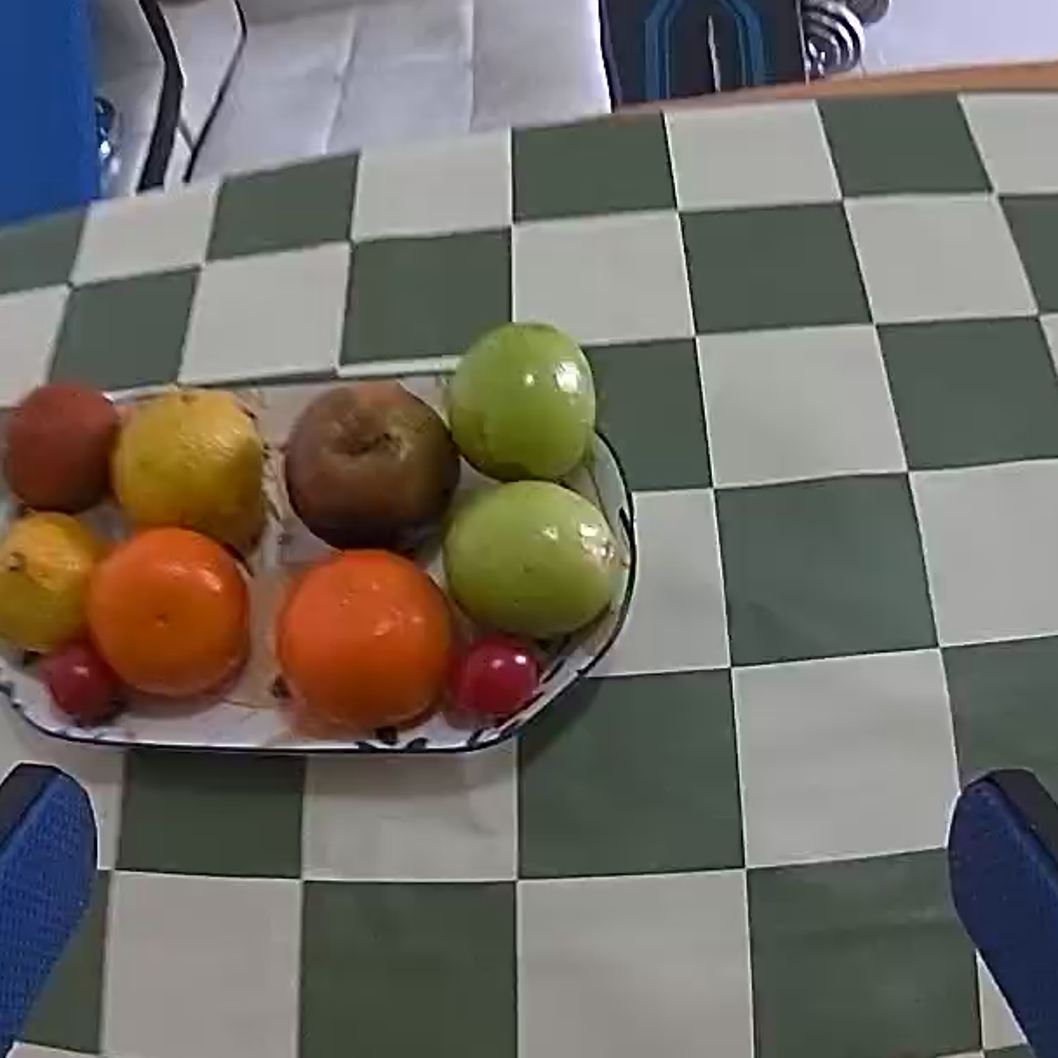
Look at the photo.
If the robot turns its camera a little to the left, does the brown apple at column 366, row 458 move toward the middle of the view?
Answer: Yes.
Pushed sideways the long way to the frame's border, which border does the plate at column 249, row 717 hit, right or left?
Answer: Right.
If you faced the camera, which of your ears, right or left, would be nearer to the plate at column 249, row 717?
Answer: Right.
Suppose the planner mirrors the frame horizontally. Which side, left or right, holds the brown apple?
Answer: Right.
